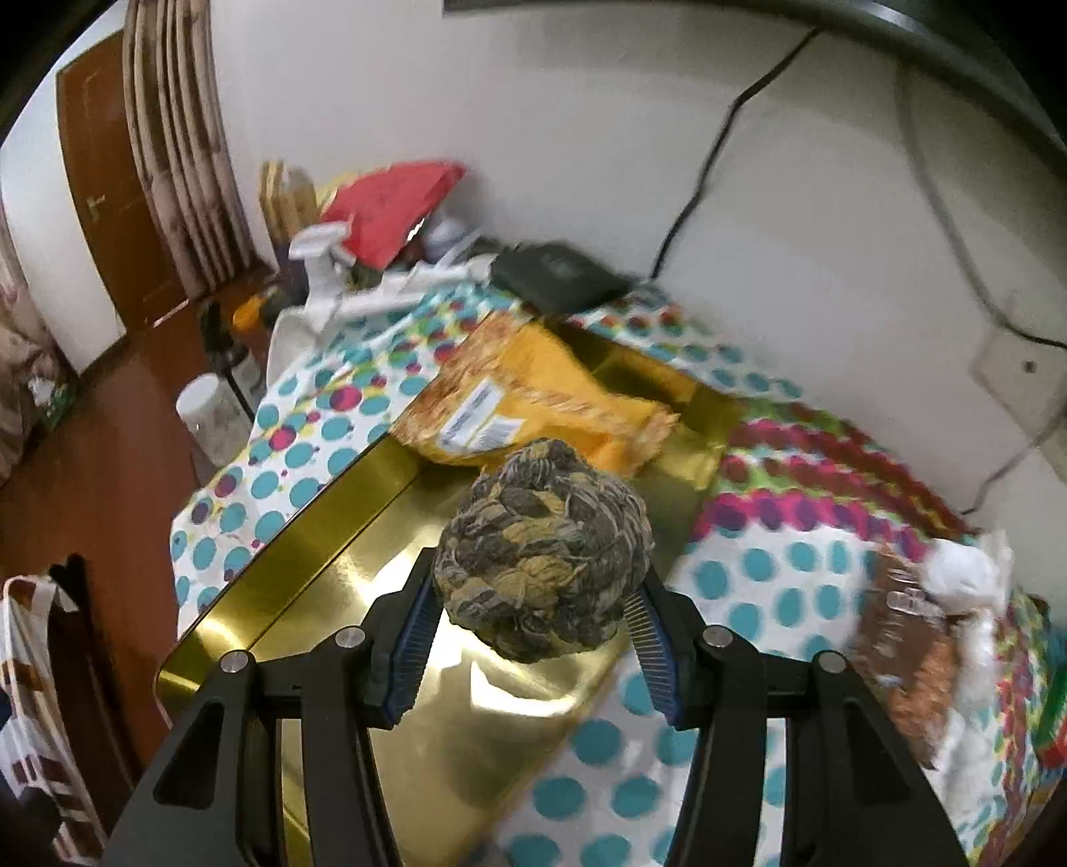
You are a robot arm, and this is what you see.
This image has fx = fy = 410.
Jaw opening for the brown woven ball (centimetres)? No need to be exact. Digits only.
Answer:
5
Distance between the yellow packet at (513, 387) and the gold tray at (487, 721) please
(in centimetres) No need to be exact. Digits only.
Answer:
18
How much distance separates the camera from the yellow packet (centimetres)? No need to be exact. Digits only.
Answer:
23
